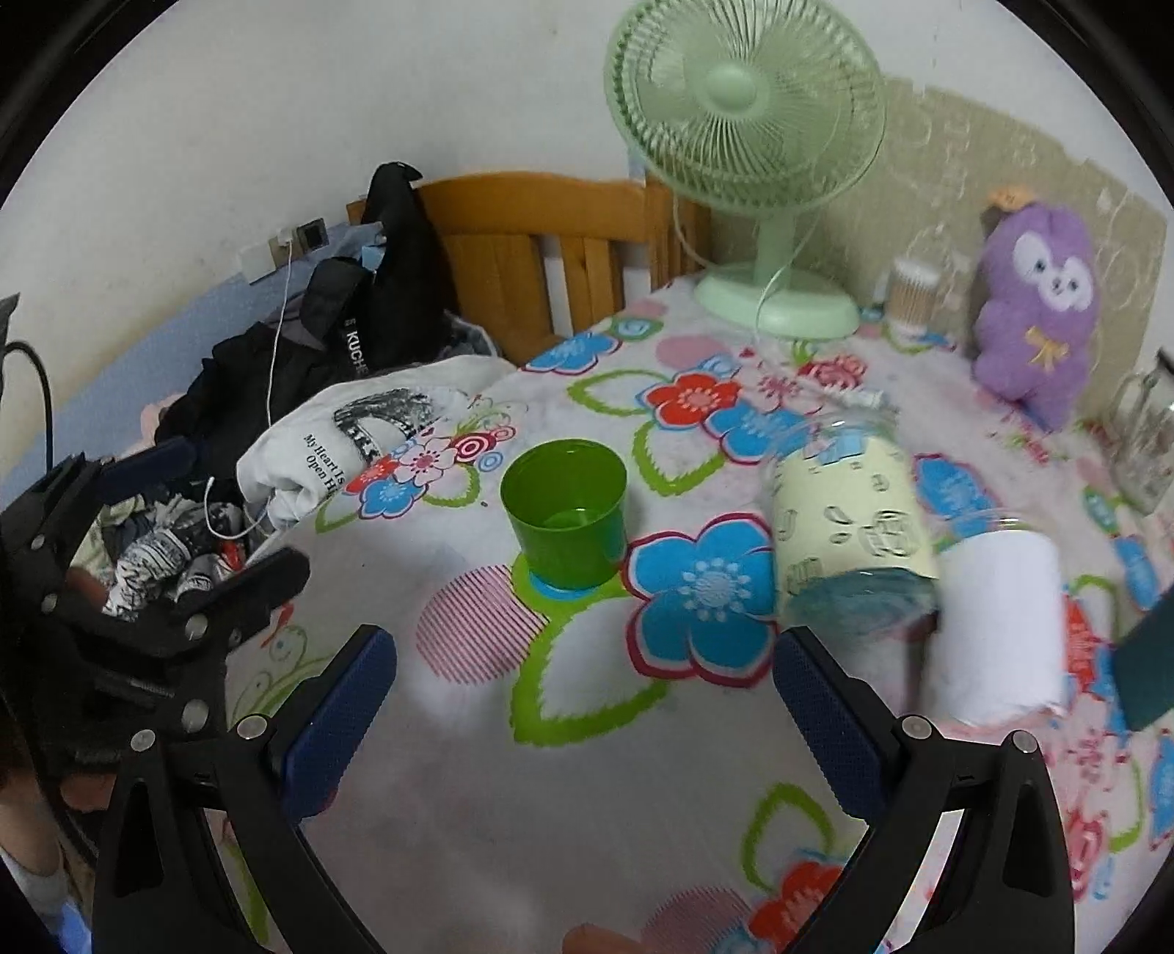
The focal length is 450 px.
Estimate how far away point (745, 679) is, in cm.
16.2
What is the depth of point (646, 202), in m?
0.471
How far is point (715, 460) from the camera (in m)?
0.251
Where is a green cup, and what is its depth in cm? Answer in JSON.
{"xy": [564, 488], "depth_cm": 21.2}
